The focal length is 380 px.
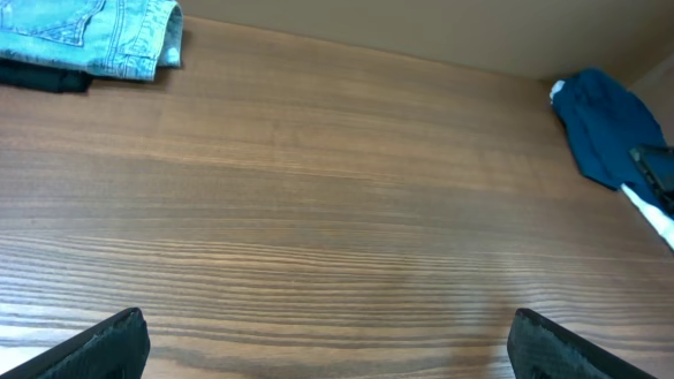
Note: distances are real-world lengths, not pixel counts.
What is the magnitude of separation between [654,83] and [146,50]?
3.715ft

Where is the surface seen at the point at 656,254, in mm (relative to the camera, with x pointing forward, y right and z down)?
(627, 536, 108)

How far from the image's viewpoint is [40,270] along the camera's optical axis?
355mm

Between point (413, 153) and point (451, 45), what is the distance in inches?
13.60

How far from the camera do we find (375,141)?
0.617 metres

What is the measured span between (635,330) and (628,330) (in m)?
0.013

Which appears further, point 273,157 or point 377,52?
point 377,52

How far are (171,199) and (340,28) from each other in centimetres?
50.8

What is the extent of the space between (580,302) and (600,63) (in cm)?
67.3

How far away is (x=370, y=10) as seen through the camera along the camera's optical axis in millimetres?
736

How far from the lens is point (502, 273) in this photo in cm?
51.0

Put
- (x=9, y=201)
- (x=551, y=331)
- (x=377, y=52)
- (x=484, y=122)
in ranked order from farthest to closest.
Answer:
1. (x=377, y=52)
2. (x=484, y=122)
3. (x=9, y=201)
4. (x=551, y=331)

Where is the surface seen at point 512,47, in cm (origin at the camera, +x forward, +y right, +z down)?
(84.2, 39.3, -31.8)

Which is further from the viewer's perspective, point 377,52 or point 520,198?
point 377,52

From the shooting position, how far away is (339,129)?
0.612 meters

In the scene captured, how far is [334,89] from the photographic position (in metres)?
0.679

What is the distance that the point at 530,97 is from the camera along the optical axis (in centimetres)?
87.1

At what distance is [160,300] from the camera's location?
1.206 feet

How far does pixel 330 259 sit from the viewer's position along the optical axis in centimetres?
45.1

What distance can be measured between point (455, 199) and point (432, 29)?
40.6 centimetres

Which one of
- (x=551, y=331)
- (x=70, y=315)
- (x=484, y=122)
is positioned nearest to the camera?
(x=551, y=331)

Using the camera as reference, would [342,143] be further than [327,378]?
Yes

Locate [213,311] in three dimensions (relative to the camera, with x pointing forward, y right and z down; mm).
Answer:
(374, -125, 124)
